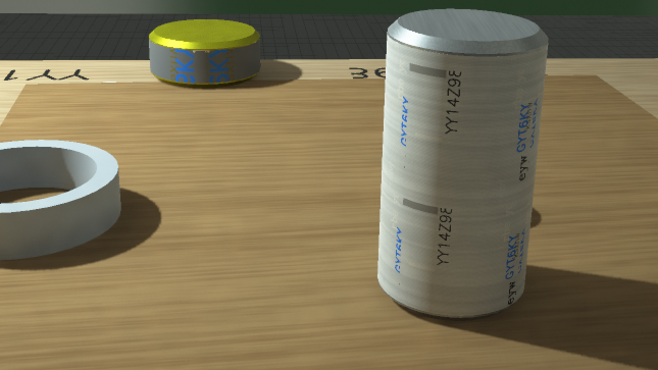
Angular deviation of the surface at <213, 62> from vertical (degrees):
0
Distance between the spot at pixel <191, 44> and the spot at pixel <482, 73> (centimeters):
37.6
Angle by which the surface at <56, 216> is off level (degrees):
90
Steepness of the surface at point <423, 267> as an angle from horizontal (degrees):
90
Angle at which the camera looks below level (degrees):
23
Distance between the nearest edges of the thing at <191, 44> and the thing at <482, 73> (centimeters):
29.6
